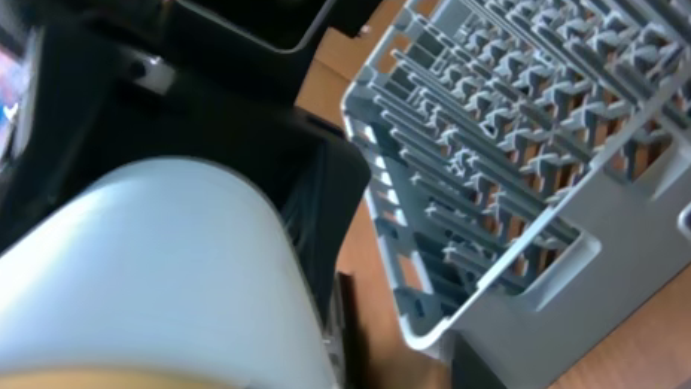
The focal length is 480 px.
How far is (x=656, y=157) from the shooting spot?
9.83 inches

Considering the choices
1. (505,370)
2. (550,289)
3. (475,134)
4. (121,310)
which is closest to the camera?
(121,310)

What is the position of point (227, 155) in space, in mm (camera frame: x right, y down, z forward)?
(-38, -12, 157)

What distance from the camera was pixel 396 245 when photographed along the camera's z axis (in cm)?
42.9

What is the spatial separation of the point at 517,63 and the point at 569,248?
0.953 ft

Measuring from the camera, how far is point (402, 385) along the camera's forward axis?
0.463 metres

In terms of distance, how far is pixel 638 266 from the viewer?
279mm

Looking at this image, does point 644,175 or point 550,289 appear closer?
point 644,175

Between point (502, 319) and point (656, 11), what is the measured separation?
262mm

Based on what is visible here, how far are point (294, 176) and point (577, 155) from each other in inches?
11.01

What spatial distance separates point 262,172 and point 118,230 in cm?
8.2

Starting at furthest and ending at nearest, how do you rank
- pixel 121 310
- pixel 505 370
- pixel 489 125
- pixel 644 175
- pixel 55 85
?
pixel 489 125 > pixel 505 370 > pixel 644 175 > pixel 55 85 > pixel 121 310

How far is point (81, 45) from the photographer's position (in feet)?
0.426

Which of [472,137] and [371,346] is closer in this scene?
[472,137]

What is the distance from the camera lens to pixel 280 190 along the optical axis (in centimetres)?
16.5

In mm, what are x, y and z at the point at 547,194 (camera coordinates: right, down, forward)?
(166, 0, 390)

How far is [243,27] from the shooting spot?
0.148m

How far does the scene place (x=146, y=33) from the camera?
0.154 meters

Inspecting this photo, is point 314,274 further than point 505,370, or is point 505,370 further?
point 505,370

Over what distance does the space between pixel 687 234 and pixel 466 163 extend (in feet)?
0.845

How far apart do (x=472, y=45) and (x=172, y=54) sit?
516 mm

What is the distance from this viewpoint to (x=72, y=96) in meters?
0.122

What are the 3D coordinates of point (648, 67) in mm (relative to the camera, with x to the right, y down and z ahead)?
(235, -98, 363)
